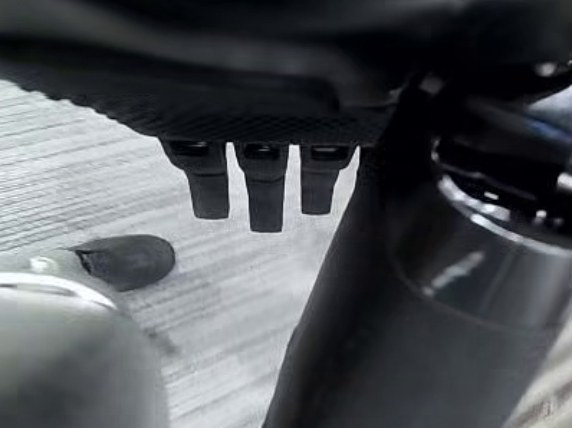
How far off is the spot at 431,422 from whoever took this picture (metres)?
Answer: approximately 0.062 metres
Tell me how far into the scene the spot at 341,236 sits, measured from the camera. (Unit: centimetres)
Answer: approximately 6.9 centimetres
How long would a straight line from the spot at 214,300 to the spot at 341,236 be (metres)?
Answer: approximately 0.547 metres
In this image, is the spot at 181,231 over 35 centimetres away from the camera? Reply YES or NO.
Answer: YES
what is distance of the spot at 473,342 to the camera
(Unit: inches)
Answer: approximately 2.2 inches
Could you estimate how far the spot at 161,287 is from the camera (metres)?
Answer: approximately 0.574 metres
